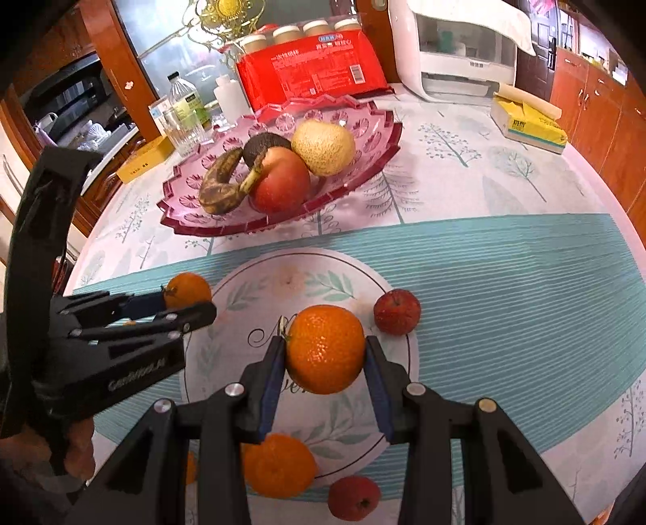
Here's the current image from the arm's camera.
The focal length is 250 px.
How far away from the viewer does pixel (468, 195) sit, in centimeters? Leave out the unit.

22.9

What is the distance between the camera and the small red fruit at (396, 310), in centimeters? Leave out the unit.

15.7

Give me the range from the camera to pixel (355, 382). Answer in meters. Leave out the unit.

0.162

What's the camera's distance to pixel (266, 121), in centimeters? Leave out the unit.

30.9

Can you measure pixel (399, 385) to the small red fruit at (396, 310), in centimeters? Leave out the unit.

8.2

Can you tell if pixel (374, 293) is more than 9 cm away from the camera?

Yes

